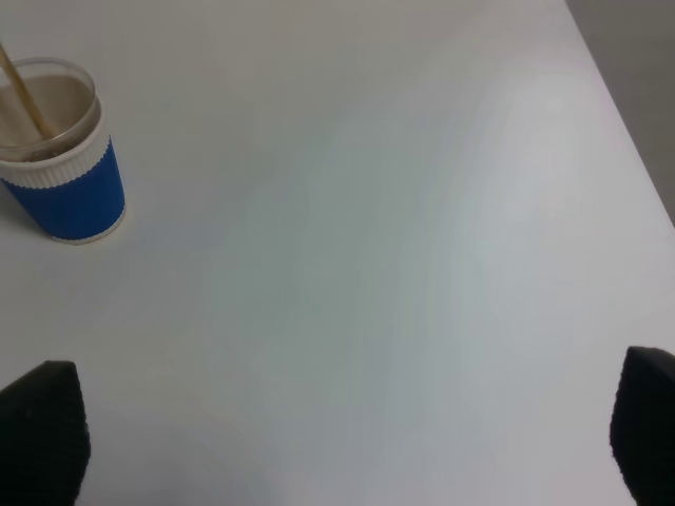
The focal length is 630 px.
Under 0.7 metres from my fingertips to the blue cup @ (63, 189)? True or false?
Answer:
true
